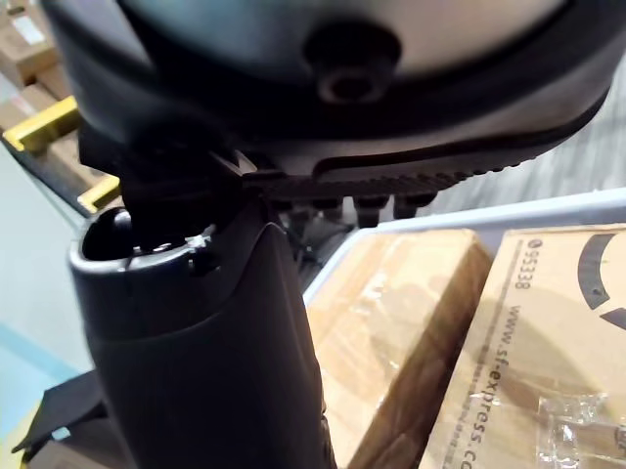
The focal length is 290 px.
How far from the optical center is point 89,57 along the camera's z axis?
44 millimetres

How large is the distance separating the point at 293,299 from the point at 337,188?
28mm

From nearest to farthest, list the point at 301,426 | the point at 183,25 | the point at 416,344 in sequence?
the point at 183,25
the point at 301,426
the point at 416,344

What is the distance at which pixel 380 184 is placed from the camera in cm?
6.8

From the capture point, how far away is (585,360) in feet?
0.433

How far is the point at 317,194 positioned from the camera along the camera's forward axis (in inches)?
2.79

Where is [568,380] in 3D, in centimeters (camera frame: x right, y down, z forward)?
(11.4, 6.4, 13.1)

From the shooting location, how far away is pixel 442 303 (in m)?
0.195

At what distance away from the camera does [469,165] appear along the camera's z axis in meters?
0.064

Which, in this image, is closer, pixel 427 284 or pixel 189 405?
pixel 189 405

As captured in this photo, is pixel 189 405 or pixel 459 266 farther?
pixel 459 266

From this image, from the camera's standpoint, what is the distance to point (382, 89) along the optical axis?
1.89 inches

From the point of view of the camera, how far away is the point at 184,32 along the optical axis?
0.041 m

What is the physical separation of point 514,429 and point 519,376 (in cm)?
2.4

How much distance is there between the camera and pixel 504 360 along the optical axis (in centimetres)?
15.2

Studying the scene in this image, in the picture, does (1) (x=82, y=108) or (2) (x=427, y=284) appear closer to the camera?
(1) (x=82, y=108)

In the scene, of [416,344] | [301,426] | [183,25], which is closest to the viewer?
[183,25]

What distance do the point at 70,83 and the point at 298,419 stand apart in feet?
0.260

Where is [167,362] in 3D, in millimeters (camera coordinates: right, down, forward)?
(-26, 21, 51)

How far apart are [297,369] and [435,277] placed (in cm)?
16.6

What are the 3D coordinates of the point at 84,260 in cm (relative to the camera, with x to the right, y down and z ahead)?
(-4.0, 0.3, 5.0)

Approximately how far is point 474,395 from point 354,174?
0.479 feet

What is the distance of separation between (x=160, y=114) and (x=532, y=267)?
206 mm
